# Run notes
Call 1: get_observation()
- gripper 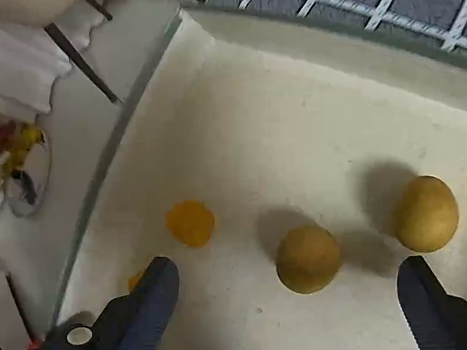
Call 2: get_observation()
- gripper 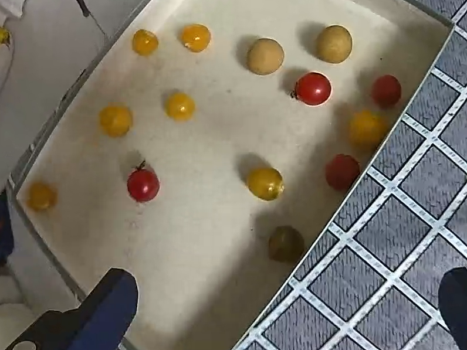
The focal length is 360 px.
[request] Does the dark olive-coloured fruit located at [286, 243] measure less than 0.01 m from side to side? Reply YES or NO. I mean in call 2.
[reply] NO
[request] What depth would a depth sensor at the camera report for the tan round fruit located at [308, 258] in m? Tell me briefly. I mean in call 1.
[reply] The tan round fruit located at [308, 258] sits 0.124 m from the camera.
